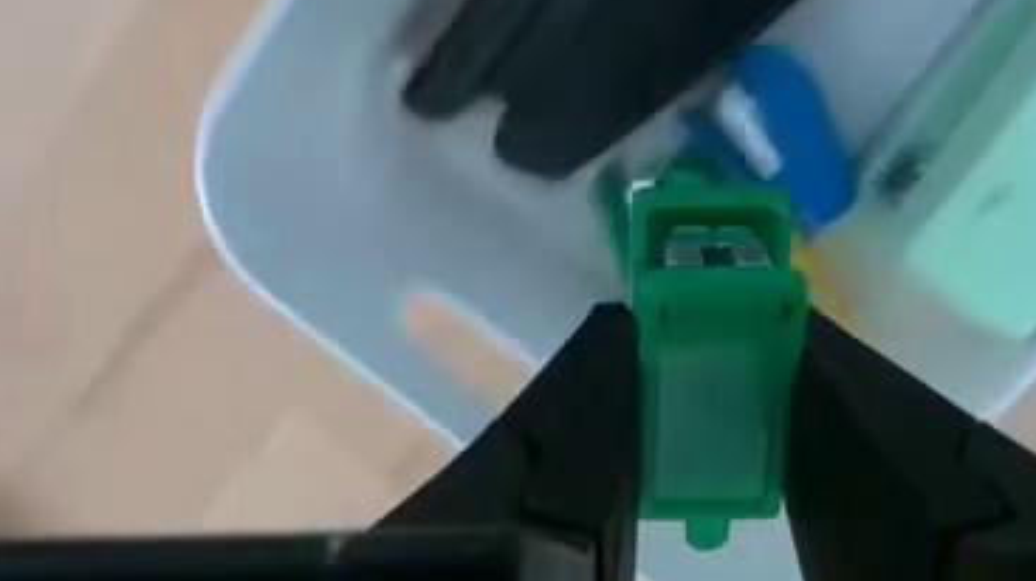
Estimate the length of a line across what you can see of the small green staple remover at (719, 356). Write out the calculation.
True span ≈ 1.6 cm
Edges: (639, 364), (799, 349)
Apparent span = √((799 − 639)² + (364 − 349)²) = 161 px
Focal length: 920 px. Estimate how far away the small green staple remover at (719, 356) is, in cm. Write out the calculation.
Distance = focal length × true span / apparent span = 920 × 1.6 / 161 = 9.1 cm
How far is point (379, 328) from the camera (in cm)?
14.9
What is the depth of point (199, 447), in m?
0.244
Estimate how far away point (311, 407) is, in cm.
23.6
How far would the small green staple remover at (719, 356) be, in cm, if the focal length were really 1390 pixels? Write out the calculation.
Distance = focal length × true span / apparent span = 1390 × 1.6 / 161 = 13.8 cm
